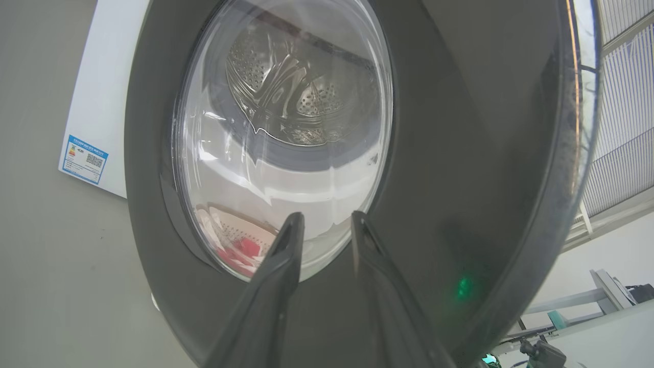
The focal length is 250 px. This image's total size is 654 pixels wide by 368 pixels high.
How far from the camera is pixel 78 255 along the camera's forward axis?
18.37 inches

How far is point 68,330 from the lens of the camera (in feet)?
1.301

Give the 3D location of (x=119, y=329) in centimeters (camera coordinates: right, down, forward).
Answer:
(-39.0, 28.4, 44.6)

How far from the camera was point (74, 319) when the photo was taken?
1.348 feet

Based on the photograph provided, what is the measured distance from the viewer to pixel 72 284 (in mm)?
438

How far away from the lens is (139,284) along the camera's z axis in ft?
1.682

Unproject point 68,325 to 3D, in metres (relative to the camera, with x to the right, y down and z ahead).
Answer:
(-0.449, 0.255, 0.400)

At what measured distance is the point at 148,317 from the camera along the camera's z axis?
0.488m

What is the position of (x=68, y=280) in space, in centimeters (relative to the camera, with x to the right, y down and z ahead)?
(-48.4, 19.0, 43.7)

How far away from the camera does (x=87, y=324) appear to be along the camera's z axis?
1.371 ft

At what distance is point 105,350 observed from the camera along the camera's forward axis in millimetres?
413

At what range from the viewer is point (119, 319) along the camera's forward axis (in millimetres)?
455
